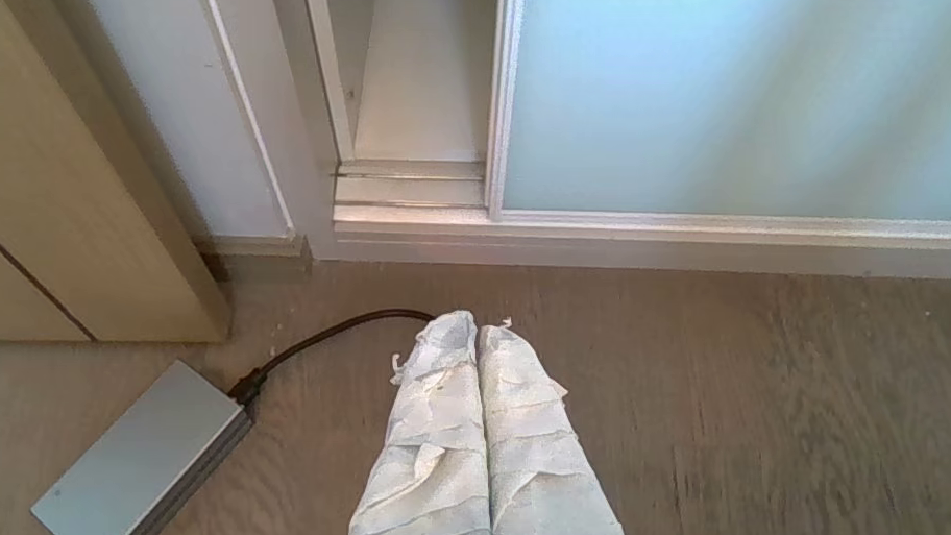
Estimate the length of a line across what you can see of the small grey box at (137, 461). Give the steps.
Real span ≈ 10.9 cm
Edge pixels: (106, 431), (182, 504)
Apparent span = √((182 - 106)² + (504 - 431)²) = 105 px
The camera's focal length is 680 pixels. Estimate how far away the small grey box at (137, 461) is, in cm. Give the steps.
Depth = focal length × real span / apparent span = 680 × 10.9 / 105 = 70.6 cm
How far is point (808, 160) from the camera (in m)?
0.673
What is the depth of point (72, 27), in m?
0.525
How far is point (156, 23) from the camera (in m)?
0.523
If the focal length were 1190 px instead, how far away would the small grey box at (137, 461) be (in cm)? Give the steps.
Depth = focal length × real span / apparent span = 1190 × 10.9 / 105 = 123.5 cm
